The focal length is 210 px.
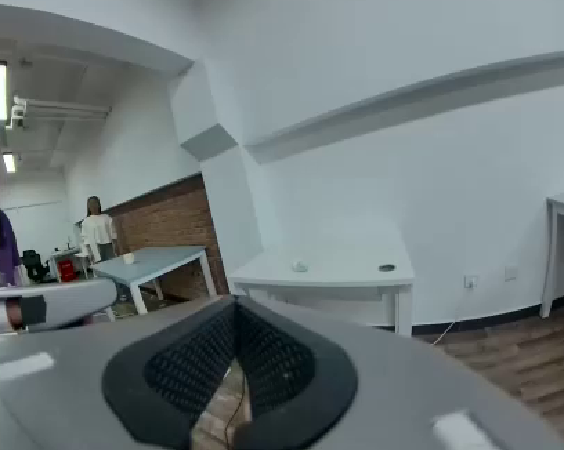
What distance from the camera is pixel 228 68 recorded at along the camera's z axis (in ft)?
3.858

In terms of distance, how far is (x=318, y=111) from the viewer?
1.053m

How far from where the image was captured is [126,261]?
5.203 ft

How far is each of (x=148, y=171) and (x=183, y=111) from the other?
1.020 metres

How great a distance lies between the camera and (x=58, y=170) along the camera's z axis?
355.2 cm

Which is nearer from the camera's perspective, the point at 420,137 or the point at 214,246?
the point at 420,137

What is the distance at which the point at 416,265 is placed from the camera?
1.198 metres

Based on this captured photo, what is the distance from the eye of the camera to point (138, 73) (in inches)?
64.57

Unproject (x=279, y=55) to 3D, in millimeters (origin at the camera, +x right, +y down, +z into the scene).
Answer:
(33, -1018, 1031)

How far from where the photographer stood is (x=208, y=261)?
76.55 inches

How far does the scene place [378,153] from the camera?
114.0 centimetres

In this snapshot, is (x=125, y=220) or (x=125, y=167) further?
(x=125, y=220)

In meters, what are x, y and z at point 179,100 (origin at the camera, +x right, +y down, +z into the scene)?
(-0.721, -0.906, 1.210)

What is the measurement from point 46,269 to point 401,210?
22.290 ft

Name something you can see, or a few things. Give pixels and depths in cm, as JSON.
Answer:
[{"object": "soap", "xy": [299, 267], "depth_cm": 94.7}]

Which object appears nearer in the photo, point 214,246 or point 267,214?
point 267,214

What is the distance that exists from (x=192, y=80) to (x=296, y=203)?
1.124 m

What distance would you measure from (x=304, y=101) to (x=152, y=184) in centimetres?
173.0
